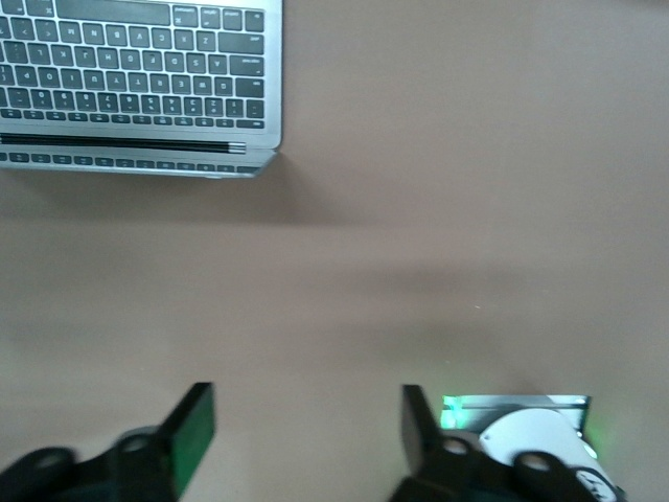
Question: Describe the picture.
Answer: A robot gripper's two dark fingers reach over a plain brownish-grey surface, with part of a silver laptop at the top left and a white rounded object with a shiny, green-lit panel at the bottom right.

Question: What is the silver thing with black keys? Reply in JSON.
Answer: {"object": "laptop"}

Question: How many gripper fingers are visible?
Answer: Two fingers

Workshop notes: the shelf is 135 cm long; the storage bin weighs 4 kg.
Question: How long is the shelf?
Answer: The shelf is 135 cm long.

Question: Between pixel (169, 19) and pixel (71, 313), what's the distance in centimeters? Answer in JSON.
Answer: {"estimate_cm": 31.2}

